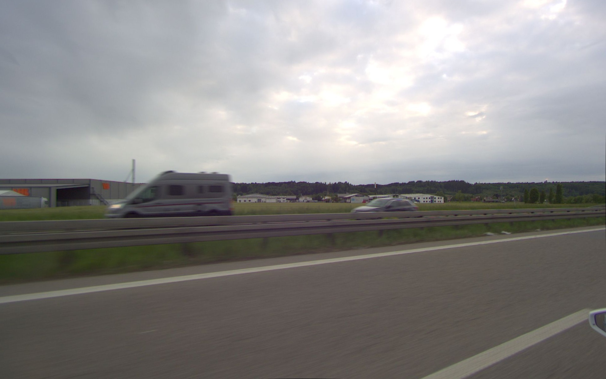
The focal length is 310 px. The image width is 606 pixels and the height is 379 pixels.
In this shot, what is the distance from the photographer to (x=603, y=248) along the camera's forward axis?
8.80 metres

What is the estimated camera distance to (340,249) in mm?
8037

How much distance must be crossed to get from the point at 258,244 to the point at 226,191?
9.59 meters

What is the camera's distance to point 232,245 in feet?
24.0

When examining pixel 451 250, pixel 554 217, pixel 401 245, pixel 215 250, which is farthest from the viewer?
pixel 554 217

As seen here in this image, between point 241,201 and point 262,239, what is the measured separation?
9.16 meters

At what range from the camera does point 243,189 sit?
1714 centimetres

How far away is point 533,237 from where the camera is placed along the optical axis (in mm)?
10999

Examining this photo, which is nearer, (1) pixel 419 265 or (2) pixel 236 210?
(1) pixel 419 265

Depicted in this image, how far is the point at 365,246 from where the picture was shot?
8.66 metres

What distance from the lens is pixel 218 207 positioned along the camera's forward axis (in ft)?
53.8

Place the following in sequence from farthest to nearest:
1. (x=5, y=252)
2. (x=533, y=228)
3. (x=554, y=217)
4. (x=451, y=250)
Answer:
(x=554, y=217) → (x=533, y=228) → (x=451, y=250) → (x=5, y=252)

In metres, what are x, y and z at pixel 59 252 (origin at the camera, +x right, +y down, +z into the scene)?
(-4.65, 1.09, 5.87)

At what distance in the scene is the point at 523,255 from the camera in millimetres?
7722

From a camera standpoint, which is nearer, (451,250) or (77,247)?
(77,247)

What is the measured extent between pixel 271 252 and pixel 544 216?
47.8ft

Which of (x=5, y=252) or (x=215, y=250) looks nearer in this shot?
(x=5, y=252)

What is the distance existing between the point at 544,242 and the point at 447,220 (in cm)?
288

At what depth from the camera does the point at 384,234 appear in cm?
954

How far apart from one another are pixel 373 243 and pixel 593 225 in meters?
14.7

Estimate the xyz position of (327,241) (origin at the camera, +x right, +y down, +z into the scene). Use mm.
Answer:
(594, 1299, 8515)

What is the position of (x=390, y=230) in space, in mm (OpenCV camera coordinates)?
(2737, 1197, 9922)

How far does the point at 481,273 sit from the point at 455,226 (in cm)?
649
